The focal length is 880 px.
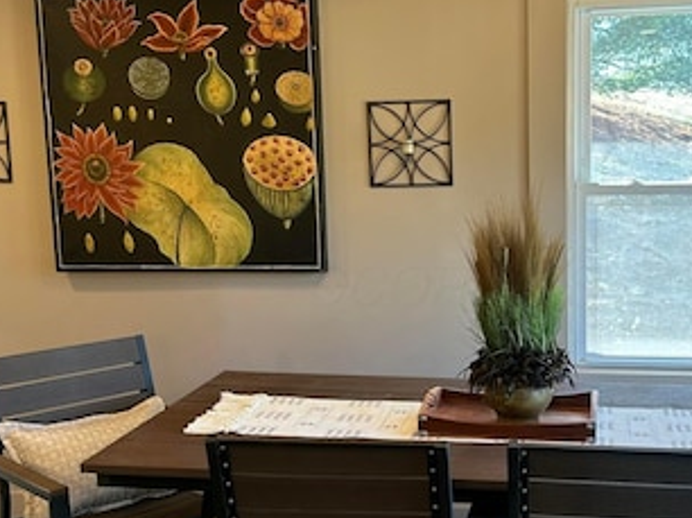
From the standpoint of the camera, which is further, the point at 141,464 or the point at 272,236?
the point at 272,236

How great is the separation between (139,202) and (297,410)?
1.25 metres

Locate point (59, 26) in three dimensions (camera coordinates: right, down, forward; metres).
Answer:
(-0.99, -0.81, 3.27)

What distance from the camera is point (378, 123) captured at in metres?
3.10

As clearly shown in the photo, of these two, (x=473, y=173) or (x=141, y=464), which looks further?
(x=473, y=173)

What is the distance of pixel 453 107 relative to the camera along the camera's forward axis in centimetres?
303

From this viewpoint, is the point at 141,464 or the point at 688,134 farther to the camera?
the point at 688,134

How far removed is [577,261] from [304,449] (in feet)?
5.30

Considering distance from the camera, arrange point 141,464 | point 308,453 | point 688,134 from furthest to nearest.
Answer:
1. point 688,134
2. point 141,464
3. point 308,453

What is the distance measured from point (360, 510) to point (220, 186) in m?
1.71

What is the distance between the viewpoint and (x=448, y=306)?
312cm

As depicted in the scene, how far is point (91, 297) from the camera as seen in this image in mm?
3412

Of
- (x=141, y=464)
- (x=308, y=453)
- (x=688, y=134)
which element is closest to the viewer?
(x=308, y=453)

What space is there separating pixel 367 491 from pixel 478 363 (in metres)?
0.52

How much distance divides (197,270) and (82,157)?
1.86 ft

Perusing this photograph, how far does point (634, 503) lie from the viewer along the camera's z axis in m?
1.60

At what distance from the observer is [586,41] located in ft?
9.68

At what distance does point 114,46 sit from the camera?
3231mm

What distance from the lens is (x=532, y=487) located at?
1.65m

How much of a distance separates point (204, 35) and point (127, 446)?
156cm

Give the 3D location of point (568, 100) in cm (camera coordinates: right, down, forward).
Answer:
(75, -53, 293)

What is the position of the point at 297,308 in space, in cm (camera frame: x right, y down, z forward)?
(-17, 18, 324)

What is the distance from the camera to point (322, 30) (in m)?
3.11
